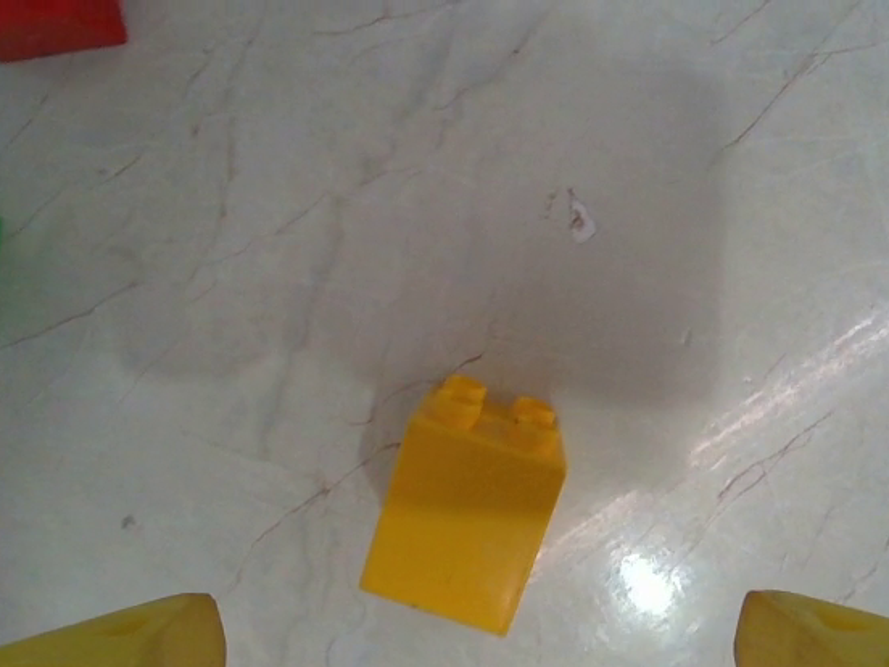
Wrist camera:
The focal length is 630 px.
The forward offset of the yellow brick at column 479, row 468 from the gripper's fingertips along the gripper's pointing direction is 1.3 inches.
